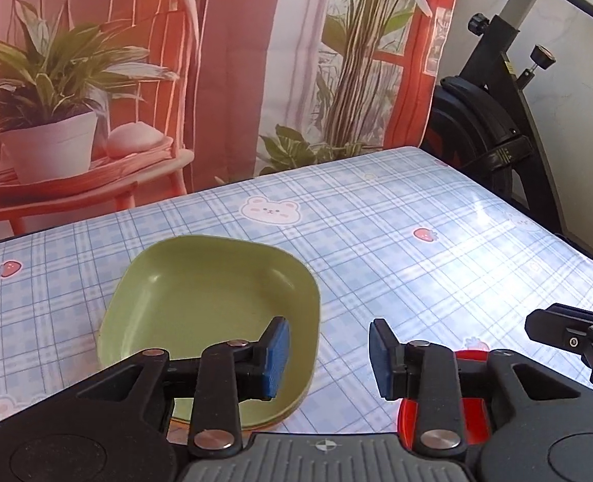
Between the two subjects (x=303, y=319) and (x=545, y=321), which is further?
(x=303, y=319)

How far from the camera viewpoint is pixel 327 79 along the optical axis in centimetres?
62.4

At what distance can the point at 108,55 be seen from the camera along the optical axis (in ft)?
1.340

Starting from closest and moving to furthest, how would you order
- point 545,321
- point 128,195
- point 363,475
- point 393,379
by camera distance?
point 363,475, point 393,379, point 545,321, point 128,195

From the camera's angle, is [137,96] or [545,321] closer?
[545,321]

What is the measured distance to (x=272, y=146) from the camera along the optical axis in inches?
25.99

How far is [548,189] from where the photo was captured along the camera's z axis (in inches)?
27.17

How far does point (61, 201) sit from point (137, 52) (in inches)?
9.31

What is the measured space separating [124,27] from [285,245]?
1.126 ft

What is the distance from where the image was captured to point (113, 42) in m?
0.402

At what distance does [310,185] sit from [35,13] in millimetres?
420

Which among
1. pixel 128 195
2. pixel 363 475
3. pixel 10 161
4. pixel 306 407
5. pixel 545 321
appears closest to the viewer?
pixel 363 475

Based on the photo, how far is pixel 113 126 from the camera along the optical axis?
1.572 ft

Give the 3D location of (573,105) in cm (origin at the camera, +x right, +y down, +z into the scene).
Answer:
(74.4, -36.9, 79.5)

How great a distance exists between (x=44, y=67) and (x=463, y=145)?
85.2 centimetres

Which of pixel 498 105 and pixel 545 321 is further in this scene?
pixel 498 105

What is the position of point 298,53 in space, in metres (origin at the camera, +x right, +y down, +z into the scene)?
(0.000, -0.300, 0.565)

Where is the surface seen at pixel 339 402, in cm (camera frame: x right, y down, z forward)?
(3.0, 11.8, 26.4)

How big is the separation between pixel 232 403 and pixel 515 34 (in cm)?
89.7

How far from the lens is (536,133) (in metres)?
0.692

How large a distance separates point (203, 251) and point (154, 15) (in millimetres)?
331

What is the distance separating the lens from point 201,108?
1.799 feet

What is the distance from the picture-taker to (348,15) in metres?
0.554
